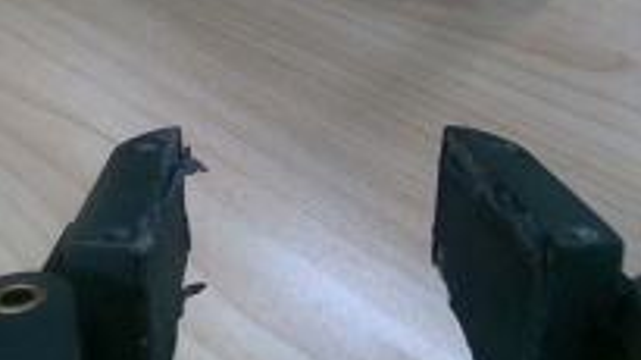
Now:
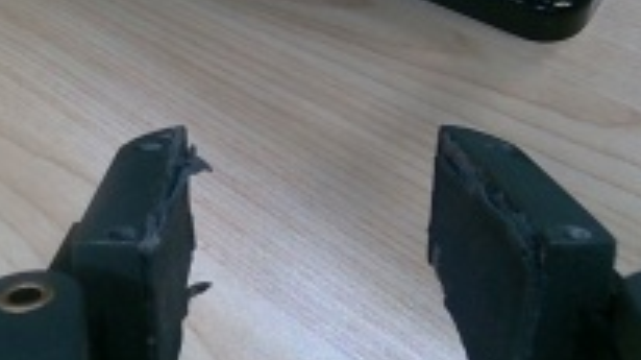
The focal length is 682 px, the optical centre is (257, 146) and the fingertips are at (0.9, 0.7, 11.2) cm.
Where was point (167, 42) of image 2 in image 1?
out of view
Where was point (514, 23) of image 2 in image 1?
out of view
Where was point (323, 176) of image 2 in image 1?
[323, 121]
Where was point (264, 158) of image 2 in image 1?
[265, 105]
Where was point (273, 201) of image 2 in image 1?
[275, 146]
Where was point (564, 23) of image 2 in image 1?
out of view
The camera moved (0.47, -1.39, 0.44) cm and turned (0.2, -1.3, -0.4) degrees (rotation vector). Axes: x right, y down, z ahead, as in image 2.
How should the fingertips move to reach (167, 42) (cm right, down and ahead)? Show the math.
Same point in image 1: out of view, so can't triangulate
Depth ≈ 21.9 cm
Right of the camera = (x - centre x) × depth / focal length = (167 - 257) × 21.9 / 682 = -2.9 cm
Down from the camera = (y - centre y) × depth / focal length = (42 - 146) × 21.9 / 682 = -3.3 cm
Offset = (right, down, depth) - fingertips = (-2.9, -3.3, 21.9) - (0.9, 0.7, 11.2) = (-3.8, -4.0, 10.7) cm
Would closing now pinch that exact spot? no
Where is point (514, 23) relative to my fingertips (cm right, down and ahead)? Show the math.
Same point in image 1: out of view, so can't triangulate
Depth ≈ 19.4 cm
Right of the camera = (x - centre x) × depth / focal length = (514 - 257) × 19.4 / 682 = 7.3 cm
Down from the camera = (y - centre y) × depth / focal length = (23 - 146) × 19.4 / 682 = -3.5 cm
Offset = (right, down, depth) - fingertips = (7.3, -3.5, 19.4) - (0.9, 0.7, 11.2) = (6.4, -4.2, 8.2) cm
Would closing now pinch that exact spot? no
